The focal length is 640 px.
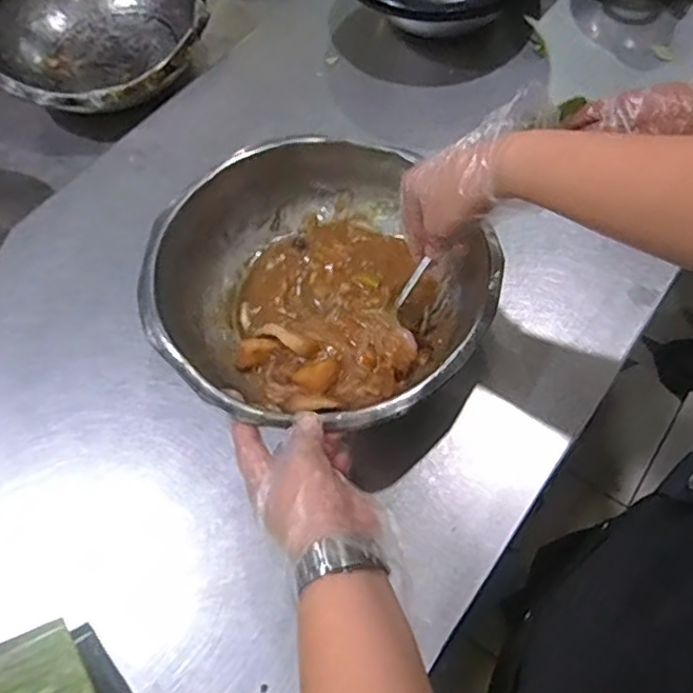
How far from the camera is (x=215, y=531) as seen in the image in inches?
21.68

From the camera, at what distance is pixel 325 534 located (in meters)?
0.395

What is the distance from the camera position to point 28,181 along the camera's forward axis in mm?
876

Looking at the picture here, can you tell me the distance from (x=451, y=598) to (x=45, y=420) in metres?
0.399

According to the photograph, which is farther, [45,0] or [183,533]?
[45,0]

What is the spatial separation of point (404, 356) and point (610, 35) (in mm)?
573

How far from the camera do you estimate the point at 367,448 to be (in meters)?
0.546

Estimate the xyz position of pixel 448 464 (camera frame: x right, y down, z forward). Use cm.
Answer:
(9.0, 10.2, 54.4)

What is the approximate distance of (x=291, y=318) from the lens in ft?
2.030

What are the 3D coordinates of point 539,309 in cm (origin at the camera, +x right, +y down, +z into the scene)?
(18.7, -3.6, 59.2)

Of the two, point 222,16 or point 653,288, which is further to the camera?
point 222,16

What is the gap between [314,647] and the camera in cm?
36.3

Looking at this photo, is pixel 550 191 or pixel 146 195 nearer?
pixel 550 191

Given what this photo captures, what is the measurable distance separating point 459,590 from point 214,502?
216 millimetres

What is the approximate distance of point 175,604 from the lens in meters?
0.535

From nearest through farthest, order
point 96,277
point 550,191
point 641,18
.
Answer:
point 550,191, point 96,277, point 641,18

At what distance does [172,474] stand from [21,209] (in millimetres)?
481

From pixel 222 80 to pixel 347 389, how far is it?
0.498m

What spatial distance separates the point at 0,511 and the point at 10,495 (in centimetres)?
1.4

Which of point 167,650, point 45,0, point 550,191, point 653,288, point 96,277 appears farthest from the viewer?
point 45,0

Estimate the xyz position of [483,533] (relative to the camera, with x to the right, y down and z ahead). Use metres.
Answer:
(0.115, 0.153, 0.515)

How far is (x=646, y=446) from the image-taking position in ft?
4.677

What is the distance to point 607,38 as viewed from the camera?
79.9 cm
